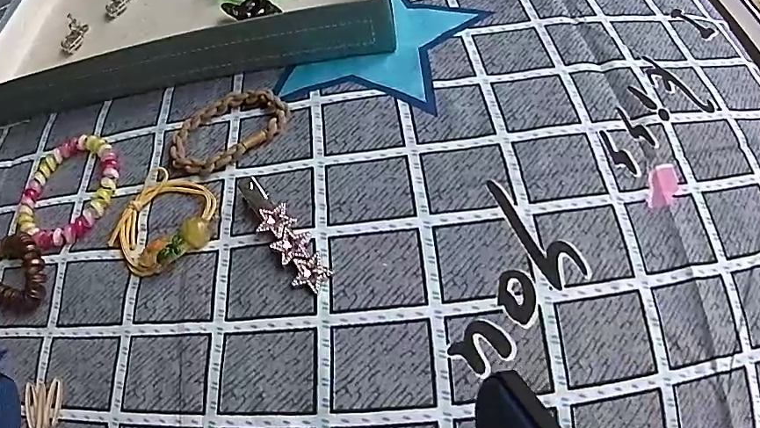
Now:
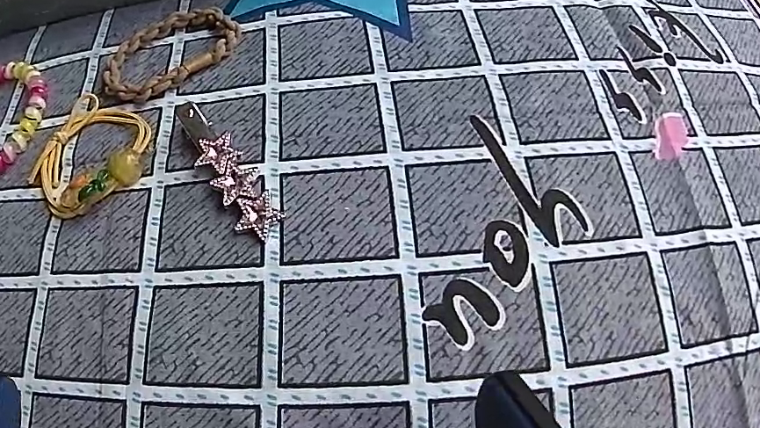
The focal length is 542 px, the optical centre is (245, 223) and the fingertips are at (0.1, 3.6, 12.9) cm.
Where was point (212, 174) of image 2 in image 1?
[271, 239]
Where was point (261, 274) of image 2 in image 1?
[314, 321]
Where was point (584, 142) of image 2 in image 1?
[585, 198]
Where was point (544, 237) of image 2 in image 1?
[549, 282]
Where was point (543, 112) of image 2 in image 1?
[549, 174]
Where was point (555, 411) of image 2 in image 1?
[558, 423]
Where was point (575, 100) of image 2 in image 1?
[577, 161]
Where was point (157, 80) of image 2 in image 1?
[219, 155]
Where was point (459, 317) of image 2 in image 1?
[478, 351]
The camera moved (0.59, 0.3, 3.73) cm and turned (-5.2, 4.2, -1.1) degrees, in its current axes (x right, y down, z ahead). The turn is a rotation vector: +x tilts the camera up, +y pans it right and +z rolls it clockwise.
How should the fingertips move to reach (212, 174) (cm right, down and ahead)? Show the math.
In image 1: (271, 239)
Lens distortion: small
With the camera's turn undone = (271, 239) rotated by (5.2, -4.2, 1.1) degrees = (231, 190)
Shift in x = 231 - 212 = 19 px
Pixels from centre = 231 - 245 = -14 px
Depth = (focal length * move right - pixels from centre * move ahead) / shift = (542 * 0.59 - (-14) * 3.73) / 19 = (319.78 - (-52.22)) / 19 = 372 / 19 = 19.6 cm
Right of the camera = (x - centre x) * depth / focal length = (212 - 245) * 19.6 / 542 = -1.2 cm
Down from the camera = (y - centre y) * depth / focal length = (174 - 223) * 19.6 / 542 = -1.8 cm
Offset = (right, down, depth) - fingertips = (-1.2, -1.8, 19.6) - (0.1, 3.6, 12.9) = (-1.3, -5.4, 6.7) cm
Is that point where the fingertips would close? no
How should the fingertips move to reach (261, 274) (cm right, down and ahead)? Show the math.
In image 1: (314, 321)
Lens distortion: too large to triangulate
Depth ≈ 17.5 cm
Right of the camera = (x - centre x) * depth / focal length = (261 - 245) * 17.5 / 542 = 0.5 cm
Down from the camera = (y - centre y) * depth / focal length = (274 - 223) * 17.5 / 542 = 1.6 cm
Offset = (right, down, depth) - fingertips = (0.5, 1.6, 17.5) - (0.1, 3.6, 12.9) = (0.4, -2.0, 4.6) cm
Is that point where the fingertips would close? no
